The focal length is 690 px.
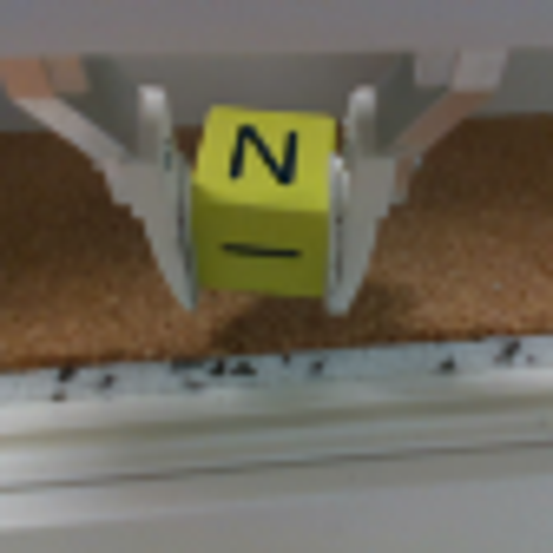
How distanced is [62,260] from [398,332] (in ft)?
0.394

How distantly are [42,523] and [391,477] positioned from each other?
79 mm

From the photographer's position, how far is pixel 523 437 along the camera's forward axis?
17.5 centimetres

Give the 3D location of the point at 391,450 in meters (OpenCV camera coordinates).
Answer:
(0.027, 0.043, 0.171)

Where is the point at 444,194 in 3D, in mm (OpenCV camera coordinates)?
(70, -36, 301)

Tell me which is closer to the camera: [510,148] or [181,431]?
[181,431]

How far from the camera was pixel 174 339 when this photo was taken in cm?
19.3

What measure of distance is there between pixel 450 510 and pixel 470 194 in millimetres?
169

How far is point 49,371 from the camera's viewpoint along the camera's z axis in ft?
0.608

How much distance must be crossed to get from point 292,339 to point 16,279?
0.097 metres

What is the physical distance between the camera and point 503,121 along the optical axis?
0.424 metres

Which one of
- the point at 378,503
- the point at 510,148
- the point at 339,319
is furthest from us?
the point at 510,148

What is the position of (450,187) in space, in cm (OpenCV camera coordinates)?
(7.4, -4.0, 30.8)

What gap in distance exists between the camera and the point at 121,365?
0.187m

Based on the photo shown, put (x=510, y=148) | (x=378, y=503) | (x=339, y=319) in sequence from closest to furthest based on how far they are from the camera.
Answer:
1. (x=378, y=503)
2. (x=339, y=319)
3. (x=510, y=148)

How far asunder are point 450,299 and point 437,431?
0.156ft

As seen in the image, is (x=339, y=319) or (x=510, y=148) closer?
(x=339, y=319)

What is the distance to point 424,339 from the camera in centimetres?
19.5

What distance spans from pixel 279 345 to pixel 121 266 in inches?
2.87

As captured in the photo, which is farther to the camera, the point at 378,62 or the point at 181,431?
the point at 378,62

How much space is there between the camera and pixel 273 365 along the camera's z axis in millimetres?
189

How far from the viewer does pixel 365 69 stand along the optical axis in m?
0.406

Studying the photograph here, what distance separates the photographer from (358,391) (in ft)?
0.618
